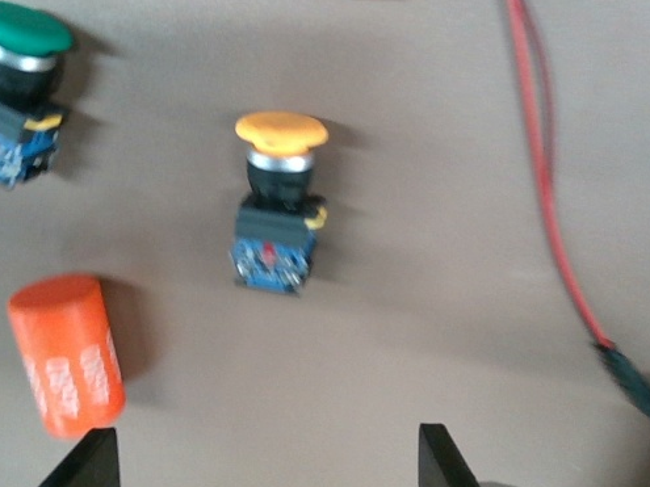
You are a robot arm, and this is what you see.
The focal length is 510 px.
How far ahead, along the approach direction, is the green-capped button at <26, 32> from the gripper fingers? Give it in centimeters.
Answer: Around 6.9 centimeters
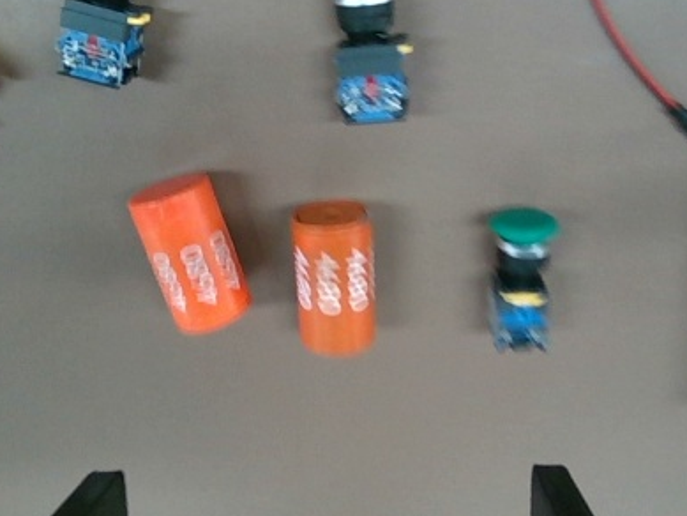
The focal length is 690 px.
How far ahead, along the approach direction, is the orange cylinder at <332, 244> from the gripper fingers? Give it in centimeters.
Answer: Around 20.6 centimeters
